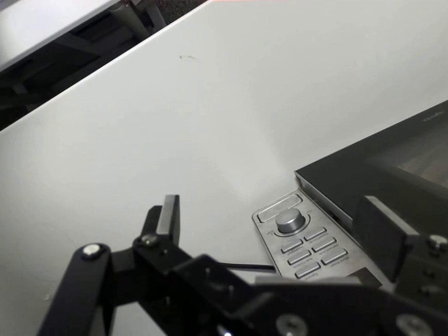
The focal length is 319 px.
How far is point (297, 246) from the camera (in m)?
0.33
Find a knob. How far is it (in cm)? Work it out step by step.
Location: (290, 220)
Endpoints: (277, 227), (301, 213)
Apparent size = √((301 - 277)² + (227 - 213)²) = 28 px
Physical size ≈ 3.1 cm
Distance from the camera = focal length × physical size / apparent size = 319 × 3.1 / 28 = 35.3 cm
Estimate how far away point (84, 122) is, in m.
0.41
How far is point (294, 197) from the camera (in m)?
0.42
